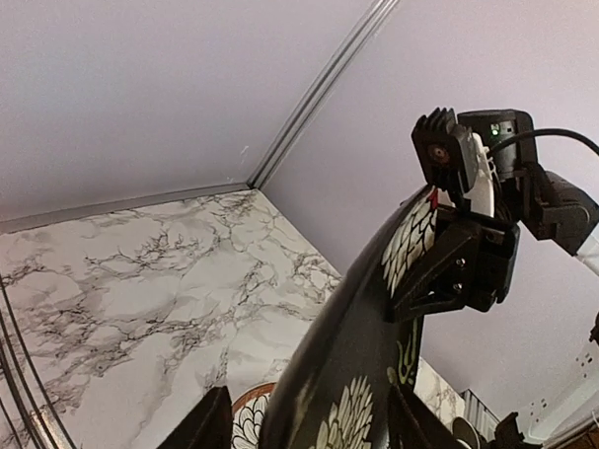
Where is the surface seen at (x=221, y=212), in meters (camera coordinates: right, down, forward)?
(-0.151, -0.023, 0.636)

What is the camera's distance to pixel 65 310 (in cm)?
31.1

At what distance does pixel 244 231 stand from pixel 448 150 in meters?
0.494

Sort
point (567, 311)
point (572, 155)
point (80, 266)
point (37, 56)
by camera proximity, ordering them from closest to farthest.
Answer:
point (37, 56) < point (80, 266) < point (572, 155) < point (567, 311)

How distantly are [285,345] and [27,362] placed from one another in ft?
1.158

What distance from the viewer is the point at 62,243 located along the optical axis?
36.9cm

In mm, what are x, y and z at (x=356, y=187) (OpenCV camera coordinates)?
(124, -79, 713)

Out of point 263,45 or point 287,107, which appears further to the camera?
point 287,107

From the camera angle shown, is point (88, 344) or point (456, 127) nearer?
point (456, 127)

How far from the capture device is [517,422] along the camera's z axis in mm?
398

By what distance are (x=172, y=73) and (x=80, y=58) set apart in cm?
14.2

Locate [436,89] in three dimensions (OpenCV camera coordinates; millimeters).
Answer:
(273, -271, 592)

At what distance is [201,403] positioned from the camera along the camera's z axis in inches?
3.17

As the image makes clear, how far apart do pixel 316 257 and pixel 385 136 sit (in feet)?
0.969

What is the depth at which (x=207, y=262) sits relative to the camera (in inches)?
20.26

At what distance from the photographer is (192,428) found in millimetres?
67

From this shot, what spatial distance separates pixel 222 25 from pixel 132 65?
139 mm

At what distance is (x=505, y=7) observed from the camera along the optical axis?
481mm

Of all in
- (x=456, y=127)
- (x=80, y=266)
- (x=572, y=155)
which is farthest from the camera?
(x=572, y=155)

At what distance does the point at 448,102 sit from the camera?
585 millimetres

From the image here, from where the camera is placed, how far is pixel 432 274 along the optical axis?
0.642ft

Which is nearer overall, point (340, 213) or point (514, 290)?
point (514, 290)

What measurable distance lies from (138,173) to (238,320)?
0.946 ft
